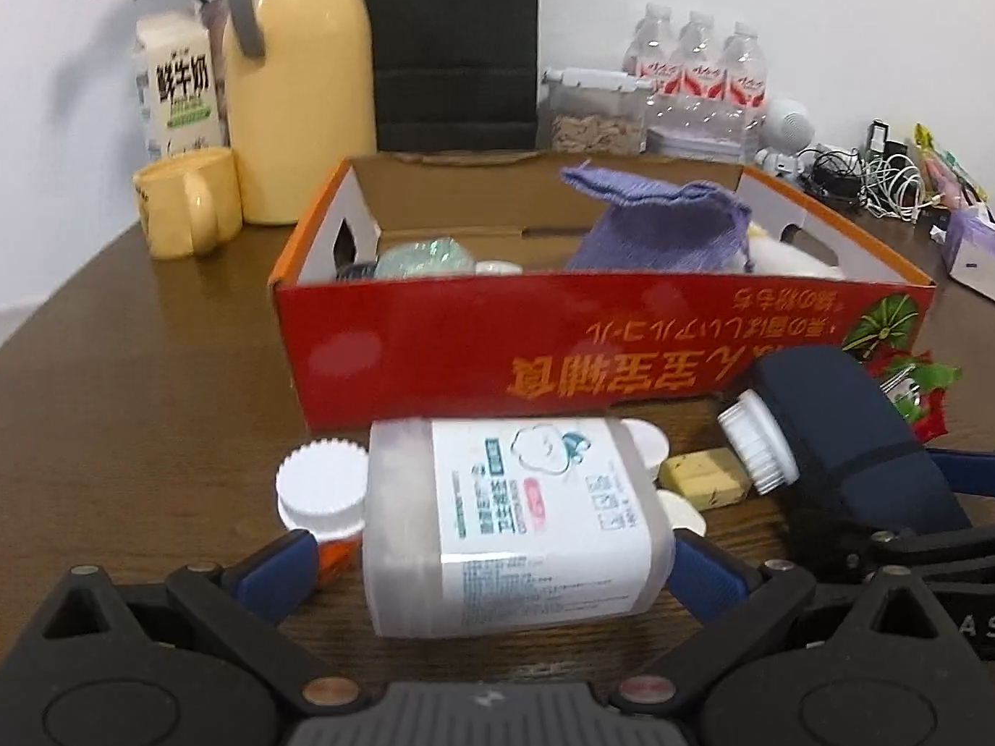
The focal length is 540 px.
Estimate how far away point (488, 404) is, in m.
0.225
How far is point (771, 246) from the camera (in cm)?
25.1
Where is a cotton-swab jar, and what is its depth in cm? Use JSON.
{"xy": [517, 525], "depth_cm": 13.7}
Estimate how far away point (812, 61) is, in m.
0.564
